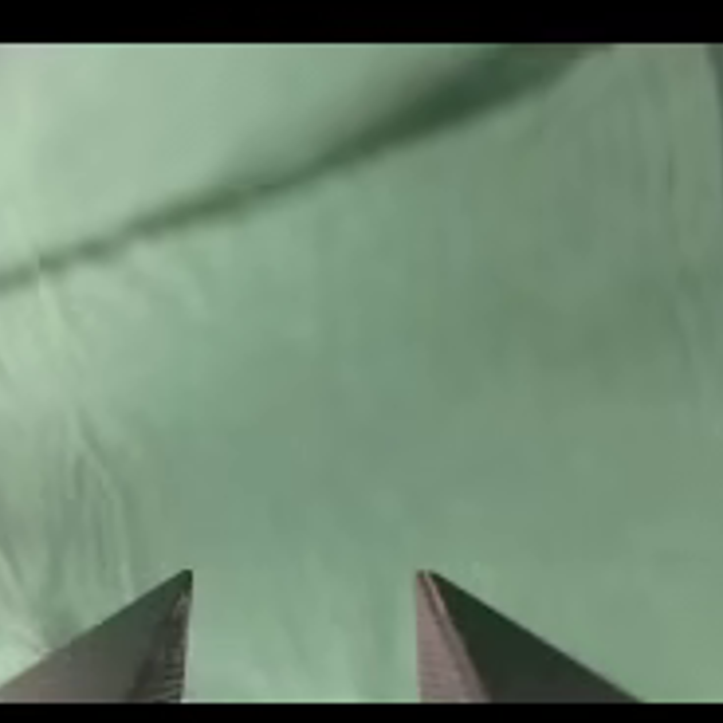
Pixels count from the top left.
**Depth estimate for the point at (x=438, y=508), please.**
About 29.1 centimetres.

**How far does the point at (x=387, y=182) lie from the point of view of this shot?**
About 28.1 centimetres.

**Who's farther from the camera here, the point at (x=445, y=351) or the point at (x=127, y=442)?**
The point at (x=127, y=442).

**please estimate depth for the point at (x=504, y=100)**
About 24.7 centimetres.

